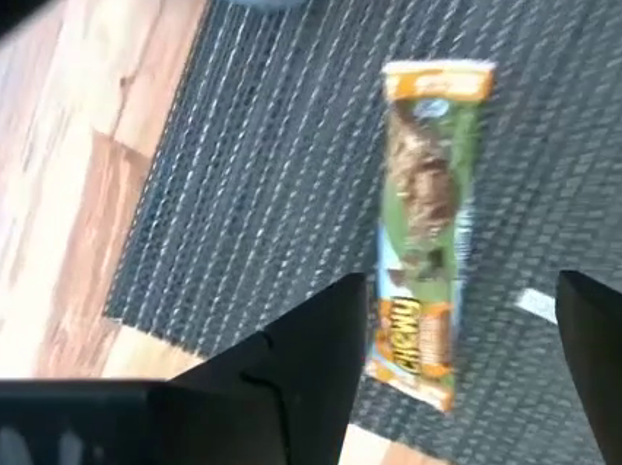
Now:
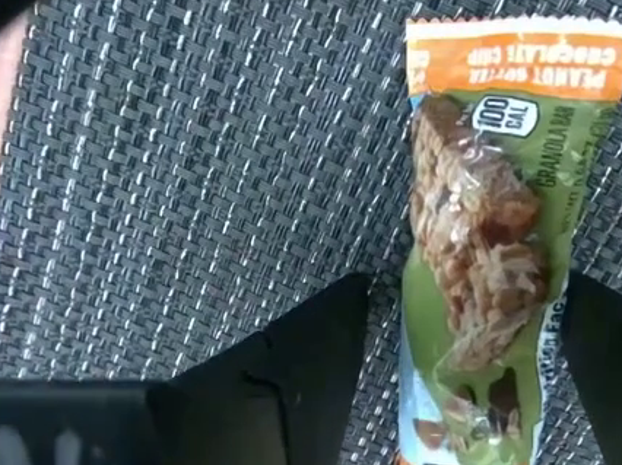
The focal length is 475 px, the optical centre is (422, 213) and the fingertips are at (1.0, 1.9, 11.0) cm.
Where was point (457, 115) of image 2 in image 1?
[409, 108]
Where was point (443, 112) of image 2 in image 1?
[402, 107]
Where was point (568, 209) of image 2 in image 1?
[466, 155]
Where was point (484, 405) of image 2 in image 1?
[424, 262]
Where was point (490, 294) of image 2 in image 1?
[425, 196]
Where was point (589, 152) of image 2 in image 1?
[473, 123]
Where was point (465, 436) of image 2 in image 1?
[414, 279]
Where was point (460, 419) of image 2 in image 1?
[412, 268]
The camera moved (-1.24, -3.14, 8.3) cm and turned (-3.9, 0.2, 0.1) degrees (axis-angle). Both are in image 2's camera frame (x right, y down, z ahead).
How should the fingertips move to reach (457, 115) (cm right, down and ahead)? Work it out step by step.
In image 1: (409, 108)
Lens distortion: small
With the camera's turn undone = (409, 108) rotated by (3.9, -0.2, -0.1) degrees = (407, 74)
Parallax in x = 407 − 457 = -50 px
Pixels from centre = 407 − 422 = -15 px
Depth = (focal length × move right − pixels from centre × move ahead) ÷ parallax = (475 × (-1.24) − (-15) × 8.3) ÷ (-50) = (-589 − (-124.5)) ÷ (-50) = -464.5 ÷ (-50) = 9.3 cm
Right of the camera = (x − centre x) × depth ÷ focal length = (457 − 422) × 9.3 ÷ 475 = 0.7 cm
Down from the camera = (y − centre y) × depth ÷ focal length = (115 − 213) × 9.3 ÷ 475 = -1.9 cm
Offset = (right, down, depth) − fingertips = (0.7, -1.9, 9.3) − (1.0, 1.9, 11.0) = (-0.3, -3.8, -1.7) cm
Would closing now pinch that exact spot? no
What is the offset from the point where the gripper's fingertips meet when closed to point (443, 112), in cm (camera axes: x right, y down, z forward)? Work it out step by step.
In image 1: (402, 107)
Lens distortion: small
With the camera's turn undone = (402, 107) rotated by (3.9, -0.2, -0.1) degrees = (400, 72)
Parallax in x = 400 − 443 = -43 px
Pixels from centre = 400 − 422 = -22 px
Depth = (focal length × move right − pixels from centre × move ahead) ÷ parallax = (475 × (-1.24) − (-22) × 8.3) ÷ (-43) = (-589 − (-182.6)) ÷ (-43) = -406.4 ÷ (-43) = 9.5 cm
Right of the camera = (x − centre x) × depth ÷ focal length = (443 − 422) × 9.5 ÷ 475 = 0.4 cm
Down from the camera = (y − centre y) × depth ÷ focal length = (112 − 213) × 9.5 ÷ 475 = -2.0 cm
Offset = (right, down, depth) − fingertips = (0.4, -2.0, 9.5) − (1.0, 1.9, 11.0) = (-0.6, -3.9, -1.5) cm
Would closing now pinch that exact spot? no
